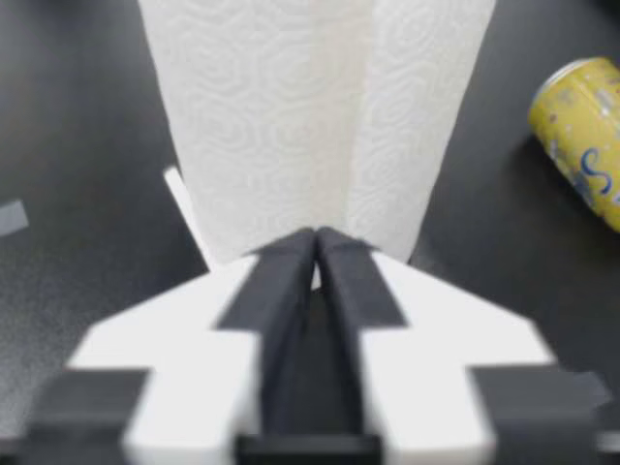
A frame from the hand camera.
### How far is the loose sheet @ column 417, row 116 from me, looking through this camera in millimeters?
242 millimetres

### The surface at column 583, row 343 vs the surface at column 49, row 21: is the first one nearer the camera?
yes

### Which one is less deep in the scene, the surface at column 304, row 393 or the surface at column 59, row 187?
the surface at column 304, row 393

### How far does the camera sit from the surface at column 408, row 234 in millimeters?
343 millimetres

### Is the distance from the camera to the surface at column 46, row 188 greater than the distance to the surface at column 104, row 22?
no

### Compute the norm of the vector from the surface at column 49, row 21 to the loose sheet @ column 417, row 116. Report lengths in millimeters.
399 millimetres

